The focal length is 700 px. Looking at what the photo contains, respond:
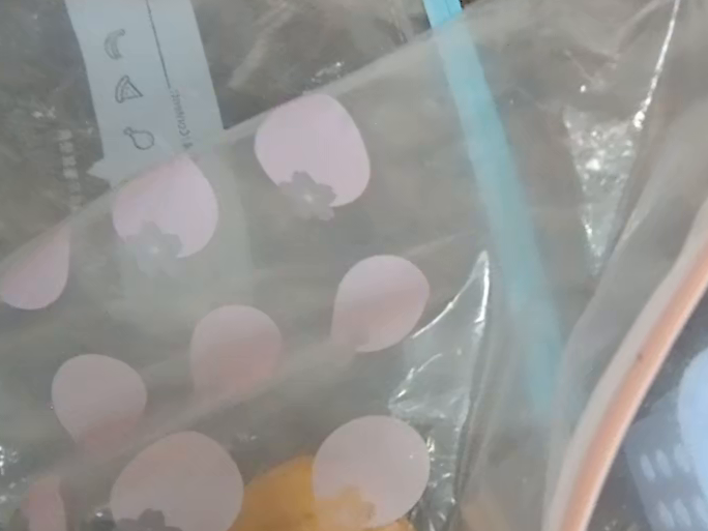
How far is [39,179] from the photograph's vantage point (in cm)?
27.0

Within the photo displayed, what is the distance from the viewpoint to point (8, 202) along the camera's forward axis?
10.53 inches

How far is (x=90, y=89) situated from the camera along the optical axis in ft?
0.919

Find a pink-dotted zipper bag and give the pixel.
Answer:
(246, 347)

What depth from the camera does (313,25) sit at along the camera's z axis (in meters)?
0.289
